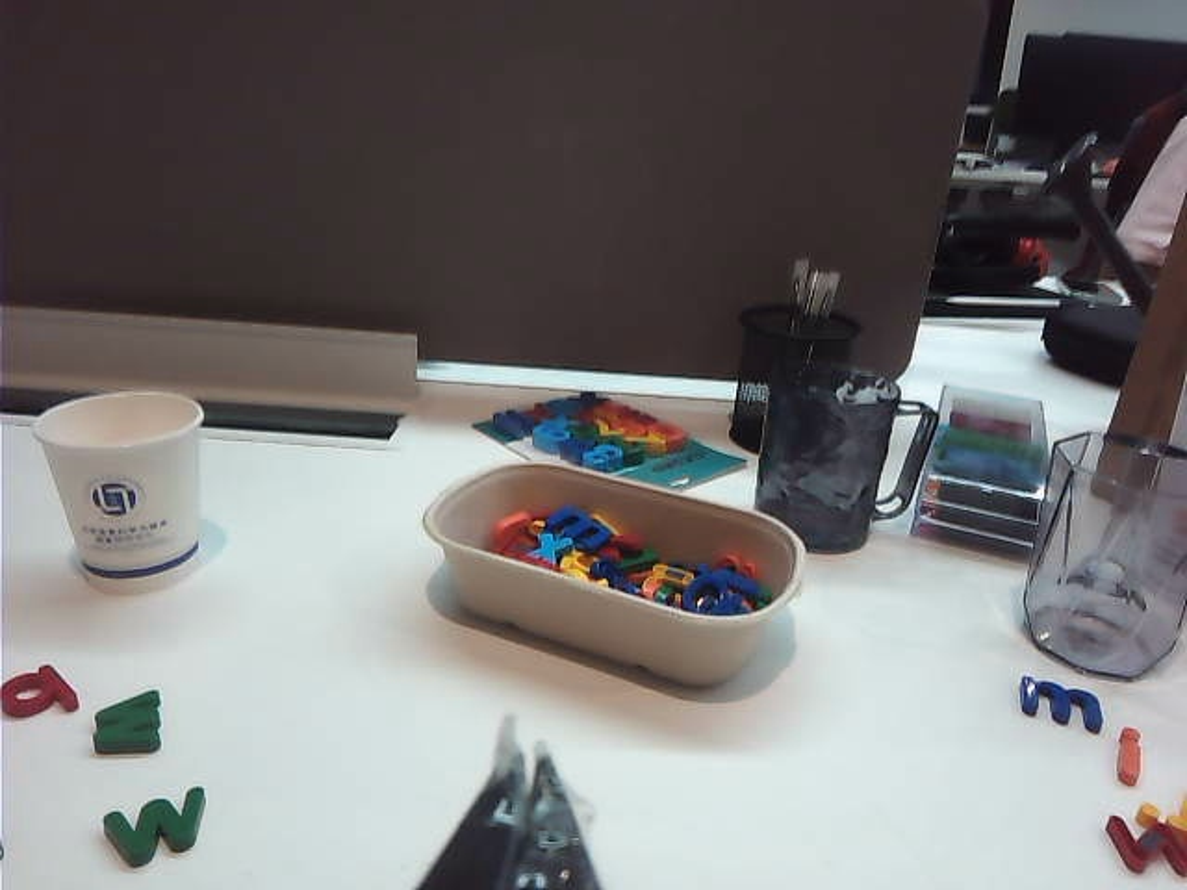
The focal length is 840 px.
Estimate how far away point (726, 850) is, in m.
0.306
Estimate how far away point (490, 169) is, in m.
0.664
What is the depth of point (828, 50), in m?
0.621
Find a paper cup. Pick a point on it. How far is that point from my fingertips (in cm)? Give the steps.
Where the fingertips would meet: at (525, 770), depth ≈ 9.6 cm
Paper cup: at (121, 449), depth ≈ 39.1 cm
Ahead = object depth − fingertip depth = 39.1 − 9.6 = 29.5 cm
Right of the fingertips ≈ -21.4 cm
Down from the fingertips ≈ -3.4 cm
Total distance = √(ahead² + right² + down²) = √(29.5² + (-21.4)² + (-3.4)²) = 36.6 cm
